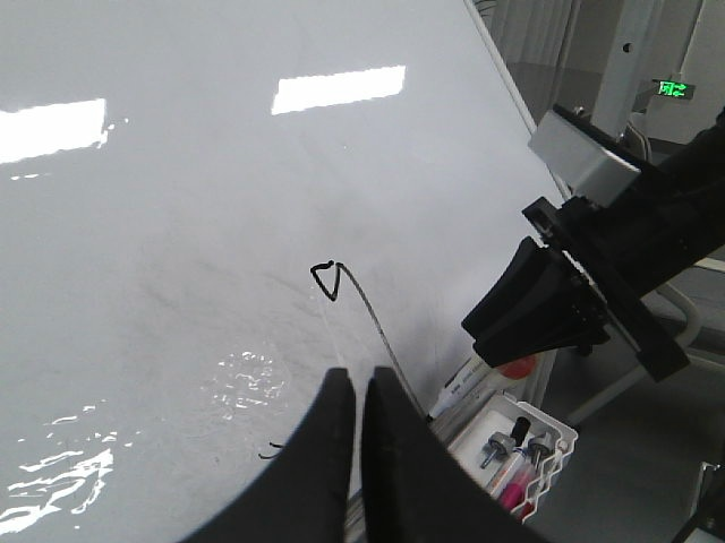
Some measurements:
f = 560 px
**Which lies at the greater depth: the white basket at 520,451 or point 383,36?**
white basket at 520,451

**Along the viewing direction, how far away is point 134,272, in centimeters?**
28.2

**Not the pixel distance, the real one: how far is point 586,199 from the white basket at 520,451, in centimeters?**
37.7

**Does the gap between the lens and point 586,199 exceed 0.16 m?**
yes

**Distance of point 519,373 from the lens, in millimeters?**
391

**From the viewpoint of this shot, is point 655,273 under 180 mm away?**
no

